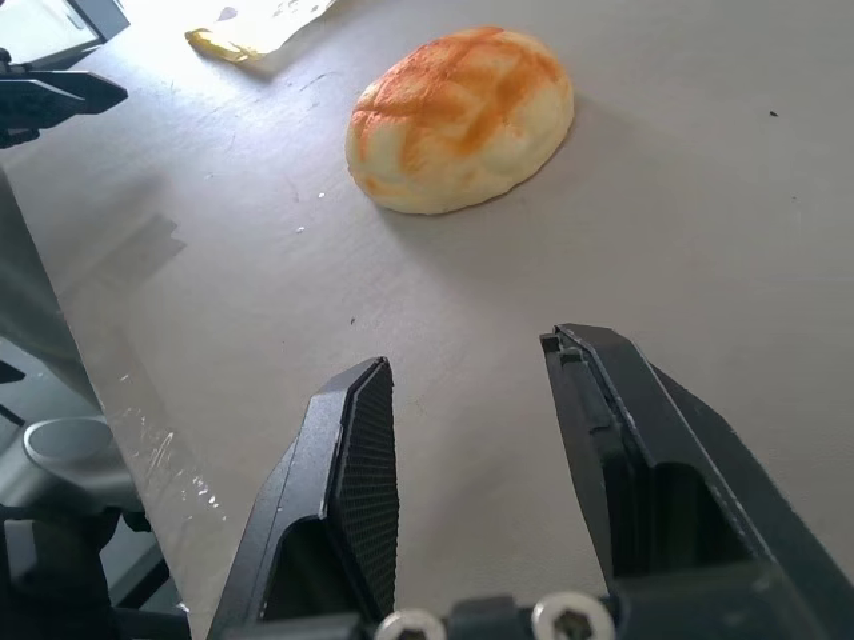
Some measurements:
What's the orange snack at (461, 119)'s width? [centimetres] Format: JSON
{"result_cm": 8.4}

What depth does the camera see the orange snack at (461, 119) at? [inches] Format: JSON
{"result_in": 6.9}

